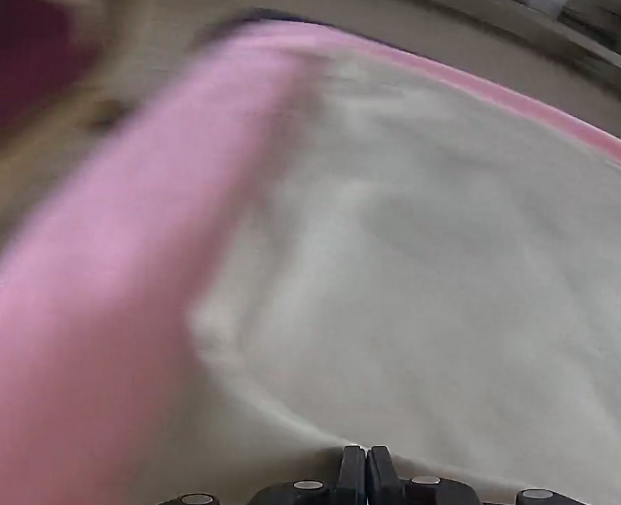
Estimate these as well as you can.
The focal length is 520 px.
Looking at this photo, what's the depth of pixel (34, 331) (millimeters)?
176 millimeters
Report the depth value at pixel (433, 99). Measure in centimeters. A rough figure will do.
39 centimeters
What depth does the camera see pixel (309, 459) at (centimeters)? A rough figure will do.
15 centimeters
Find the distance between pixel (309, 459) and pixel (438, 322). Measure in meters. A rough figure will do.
0.09 meters
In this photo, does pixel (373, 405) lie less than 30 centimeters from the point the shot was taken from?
Yes
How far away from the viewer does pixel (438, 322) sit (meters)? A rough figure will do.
0.22 meters
